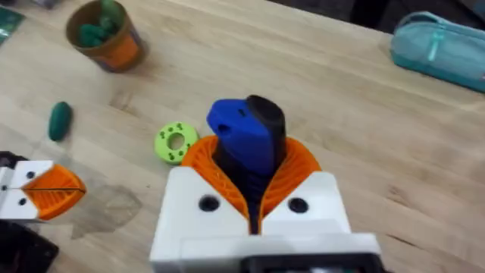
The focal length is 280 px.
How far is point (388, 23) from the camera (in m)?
1.482
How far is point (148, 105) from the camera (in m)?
0.617
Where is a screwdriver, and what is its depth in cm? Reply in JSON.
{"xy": [242, 133], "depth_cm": 14.1}
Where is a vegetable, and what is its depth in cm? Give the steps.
Position in the image: (60, 120)
Edges: (56, 141), (64, 101)
Span in pixels = √((64 - 56)² + (141 - 101)²) = 41 px
Actual span ≈ 9.0 cm
Depth = focal length × actual span / span in pixels = 280 × 9.0 / 41 = 61.5 cm
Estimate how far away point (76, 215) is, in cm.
54.0
